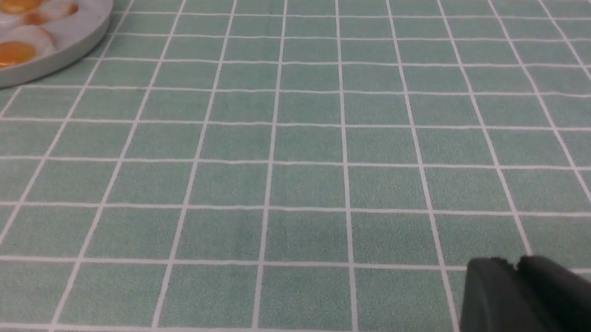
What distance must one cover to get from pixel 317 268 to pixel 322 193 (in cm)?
5.6

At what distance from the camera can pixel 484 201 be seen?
1.040 ft

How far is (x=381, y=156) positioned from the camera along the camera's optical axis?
0.347 meters

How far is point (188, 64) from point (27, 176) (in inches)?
6.05

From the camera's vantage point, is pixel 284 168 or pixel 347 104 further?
pixel 347 104

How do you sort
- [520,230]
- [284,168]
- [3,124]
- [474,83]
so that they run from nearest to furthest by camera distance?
1. [520,230]
2. [284,168]
3. [3,124]
4. [474,83]

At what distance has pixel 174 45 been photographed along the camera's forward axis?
45.1 cm

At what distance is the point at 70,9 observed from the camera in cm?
48.6

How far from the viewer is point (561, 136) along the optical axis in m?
0.362

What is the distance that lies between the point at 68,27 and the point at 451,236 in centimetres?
37.0

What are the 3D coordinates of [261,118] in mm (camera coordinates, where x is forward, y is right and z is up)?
(377, -24, 34)

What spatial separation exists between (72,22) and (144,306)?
31.2 centimetres

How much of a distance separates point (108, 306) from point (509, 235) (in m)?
0.217

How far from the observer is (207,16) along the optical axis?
48.7cm

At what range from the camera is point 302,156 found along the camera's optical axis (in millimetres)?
347

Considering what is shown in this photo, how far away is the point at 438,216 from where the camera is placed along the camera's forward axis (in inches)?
12.12

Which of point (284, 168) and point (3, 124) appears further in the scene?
point (3, 124)

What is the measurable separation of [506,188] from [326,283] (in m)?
0.133

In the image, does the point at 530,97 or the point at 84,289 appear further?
the point at 530,97

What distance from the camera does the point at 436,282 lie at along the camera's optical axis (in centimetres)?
27.4

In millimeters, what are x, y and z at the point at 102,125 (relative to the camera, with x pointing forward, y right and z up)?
(370, -134, 28)

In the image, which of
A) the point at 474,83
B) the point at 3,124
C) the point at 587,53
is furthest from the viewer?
the point at 587,53

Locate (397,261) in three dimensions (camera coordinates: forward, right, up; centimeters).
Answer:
(28.4, 5.5, -5.1)
